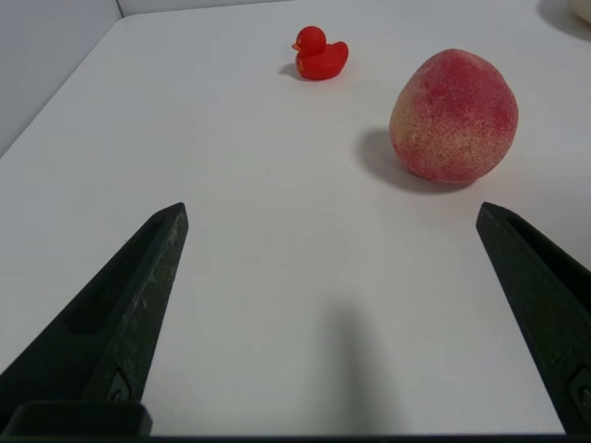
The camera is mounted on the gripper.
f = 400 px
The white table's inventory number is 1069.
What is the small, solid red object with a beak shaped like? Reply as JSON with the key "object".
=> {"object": "duck"}
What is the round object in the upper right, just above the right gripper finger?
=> A peach
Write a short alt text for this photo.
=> A robot gripper reaches over a white table holding a few small objects.
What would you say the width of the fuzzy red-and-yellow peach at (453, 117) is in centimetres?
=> 7.2 centimeters
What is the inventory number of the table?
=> 1069
